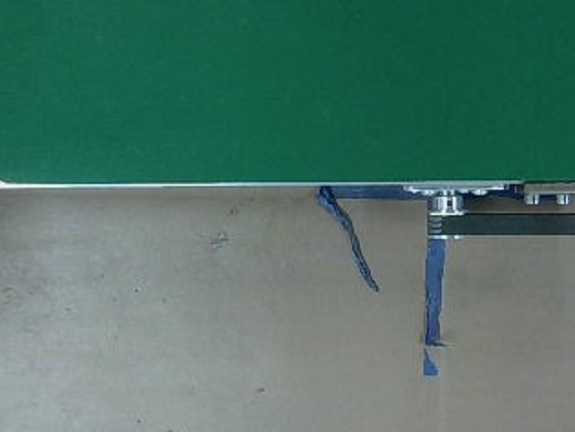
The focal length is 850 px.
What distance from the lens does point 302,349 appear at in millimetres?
467

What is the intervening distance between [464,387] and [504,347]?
0.102 feet

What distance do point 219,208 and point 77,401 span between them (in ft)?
0.425

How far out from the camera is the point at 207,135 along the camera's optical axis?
39.7 centimetres

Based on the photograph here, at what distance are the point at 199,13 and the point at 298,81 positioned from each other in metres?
0.055

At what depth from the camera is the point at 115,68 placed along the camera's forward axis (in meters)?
0.401

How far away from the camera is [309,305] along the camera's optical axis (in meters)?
0.467

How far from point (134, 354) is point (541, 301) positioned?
224 millimetres

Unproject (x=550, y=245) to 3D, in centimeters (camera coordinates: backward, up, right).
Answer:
(-45.6, -1.6, 14.4)

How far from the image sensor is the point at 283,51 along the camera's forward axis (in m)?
0.395

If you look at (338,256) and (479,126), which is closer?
(479,126)

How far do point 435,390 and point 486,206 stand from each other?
115mm

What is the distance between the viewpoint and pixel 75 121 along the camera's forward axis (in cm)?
40.2

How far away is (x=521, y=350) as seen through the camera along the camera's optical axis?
0.457 meters

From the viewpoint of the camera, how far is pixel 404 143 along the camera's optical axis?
15.36 inches

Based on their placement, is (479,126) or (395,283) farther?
(395,283)

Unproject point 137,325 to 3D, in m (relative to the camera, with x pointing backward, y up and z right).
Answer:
(-0.475, -0.059, -0.080)

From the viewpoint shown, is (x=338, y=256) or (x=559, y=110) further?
(x=338, y=256)

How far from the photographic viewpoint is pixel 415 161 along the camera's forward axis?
0.389 metres

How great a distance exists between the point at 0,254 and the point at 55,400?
3.32 inches

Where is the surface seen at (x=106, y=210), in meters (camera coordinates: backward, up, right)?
(-0.475, 0.003, -0.097)
